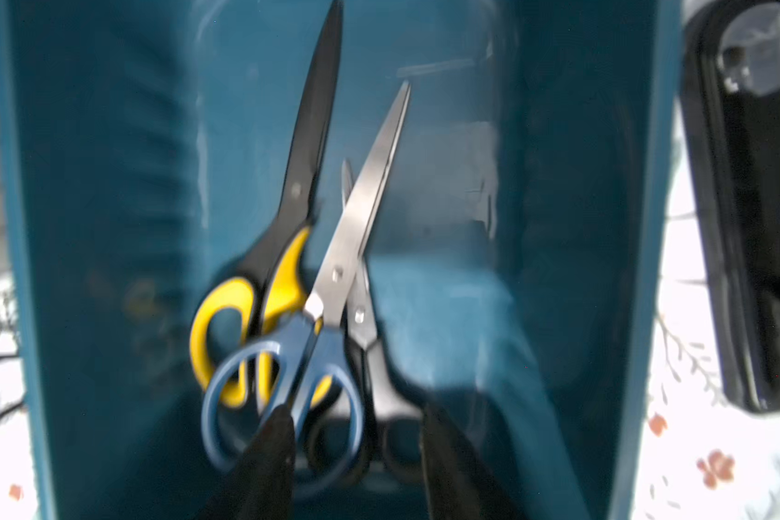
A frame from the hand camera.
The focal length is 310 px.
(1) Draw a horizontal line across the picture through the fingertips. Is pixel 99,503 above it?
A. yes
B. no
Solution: B
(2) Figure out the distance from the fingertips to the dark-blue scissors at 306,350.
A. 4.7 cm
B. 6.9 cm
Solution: A
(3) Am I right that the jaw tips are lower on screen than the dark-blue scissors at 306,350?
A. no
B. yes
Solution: B
